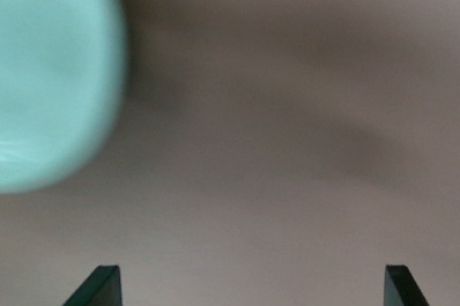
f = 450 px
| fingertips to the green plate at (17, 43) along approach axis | 8.3 centimeters |
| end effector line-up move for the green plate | 13.2 centimeters left and 8.9 centimeters up |
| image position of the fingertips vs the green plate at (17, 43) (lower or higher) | lower |
